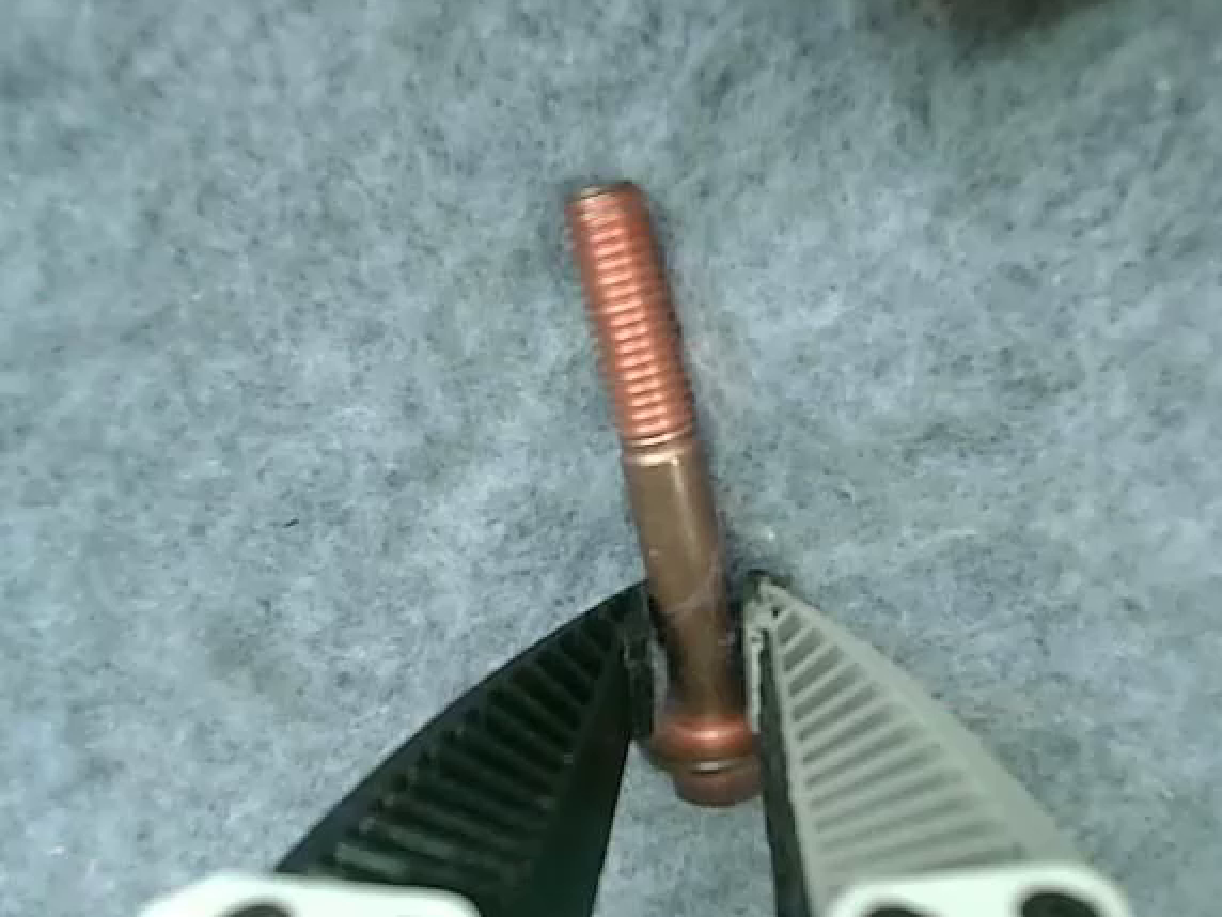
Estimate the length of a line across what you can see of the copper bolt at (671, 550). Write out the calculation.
Actual span ~ 7.6 cm
Endpoints: (613, 184), (712, 804)
Apparent span = sqrt((712 - 613)**2 + (804 - 184)**2) = 628 px
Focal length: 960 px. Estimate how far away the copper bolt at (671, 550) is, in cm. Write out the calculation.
Depth = focal length * actual span / apparent span = 960 * 7.6 / 628 = 11.6 cm
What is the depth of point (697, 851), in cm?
14.2
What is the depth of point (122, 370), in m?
0.119
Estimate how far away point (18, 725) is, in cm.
14.3
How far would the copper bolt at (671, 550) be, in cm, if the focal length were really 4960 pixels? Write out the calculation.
Depth = focal length * actual span / apparent span = 4960 * 7.6 / 628 = 60.0 cm
